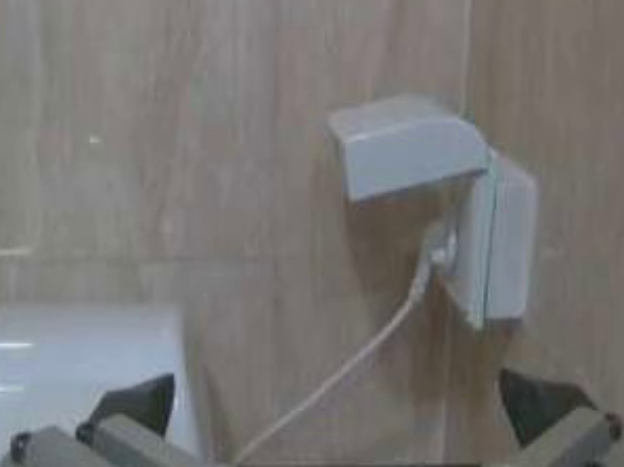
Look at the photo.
- Locate a white wall socket and estimate the distance from the camera (inches). Don't guess: give "NOT_FOUND" if it isn't shown.
= (474, 239), 21 inches
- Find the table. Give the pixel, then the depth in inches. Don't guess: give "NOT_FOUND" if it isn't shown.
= NOT_FOUND
- how far away is the spot at pixel (363, 101) from the camera in this shot
Give it in inches. A rough figure will do. Leave out the unit.
= 25
